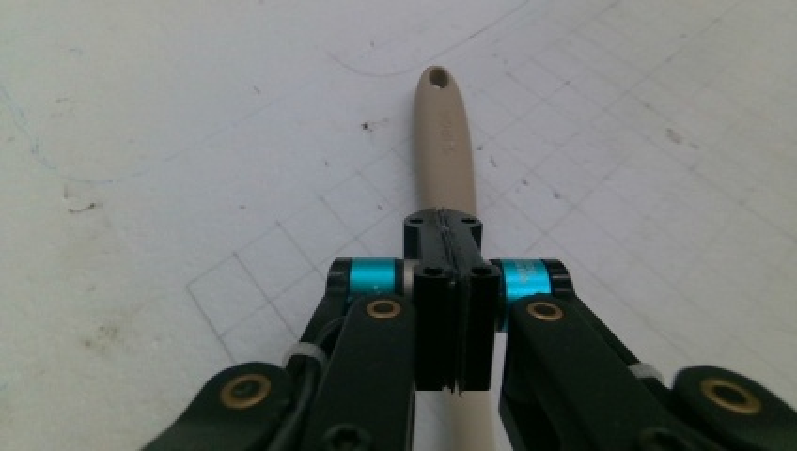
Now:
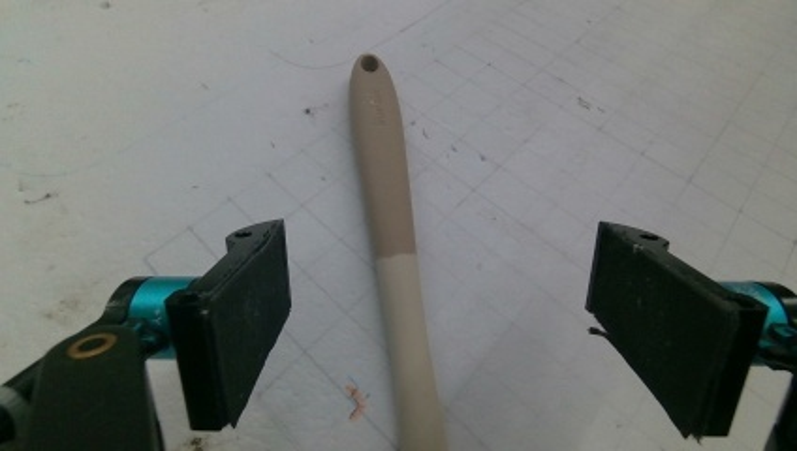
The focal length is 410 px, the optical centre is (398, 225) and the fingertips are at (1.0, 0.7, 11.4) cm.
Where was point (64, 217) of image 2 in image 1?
[108, 231]
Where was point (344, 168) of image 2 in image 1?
[404, 196]
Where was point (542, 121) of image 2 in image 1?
[625, 155]
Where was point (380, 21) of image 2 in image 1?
[448, 24]
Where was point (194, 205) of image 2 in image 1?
[241, 228]
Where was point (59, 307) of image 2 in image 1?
[98, 334]
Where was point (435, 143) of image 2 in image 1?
[503, 174]
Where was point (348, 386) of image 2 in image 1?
out of view
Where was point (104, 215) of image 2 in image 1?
[147, 232]
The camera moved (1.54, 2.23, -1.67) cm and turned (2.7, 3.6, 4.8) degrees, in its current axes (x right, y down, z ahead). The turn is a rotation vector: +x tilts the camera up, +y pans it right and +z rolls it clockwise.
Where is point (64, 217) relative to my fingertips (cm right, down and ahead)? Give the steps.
Same point in image 1: (108, 231)
Lens distortion: small
With the camera's turn undone = (108, 231) rotated by (-2.7, -3.6, -4.8) degrees = (69, 278)
Parallax in y = 278 − 217 = 61 px
Pixels from centre = 278 − 225 = 53 px
Depth = (focal length × move down − pixels from centre × move ahead) / parallax = (410 × 2.23 − 53 × (-1.67)) / 61 = (914.3 − (-88.51)) / 61 = 1002.81 / 61 = 16.4 cm
Right of the camera = (x − centre x) × depth / focal length = (64 − 398) × 16.4 / 410 = -13.4 cm
Down from the camera = (y − centre y) × depth / focal length = (217 − 225) × 16.4 / 410 = -0.3 cm
From the fingertips = (right, down, depth) − fingertips = (-13.4, -0.3, 16.4) − (1.0, 0.7, 11.4) = (-14.4, -1.0, 5.0) cm
If I closed now, would that point be between the fingertips? no
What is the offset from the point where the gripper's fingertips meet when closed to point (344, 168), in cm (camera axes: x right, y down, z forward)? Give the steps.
Same point in image 1: (404, 196)
Lens distortion: small
With the camera's turn undone = (404, 196) rotated by (-2.7, -3.6, -4.8) degrees = (377, 216)
Parallax in y = 216 − 168 = 48 px
Pixels from centre = 216 − 225 = -9 px
Depth = (focal length × move down − pixels from centre × move ahead) / parallax = (410 × 2.23 − (-9) × (-1.67)) / 48 = (914.3 − 15.03) / 48 = 899.27 / 48 = 18.7 cm
Right of the camera = (x − centre x) × depth / focal length = (344 − 398) × 18.7 / 410 = -2.5 cm
Down from the camera = (y − centre y) × depth / focal length = (168 − 225) × 18.7 / 410 = -2.6 cm
From the fingertips = (right, down, depth) − fingertips = (-2.5, -2.6, 18.7) − (1.0, 0.7, 11.4) = (-3.5, -3.3, 7.3) cm
If I closed now, would that point be between the fingertips? no
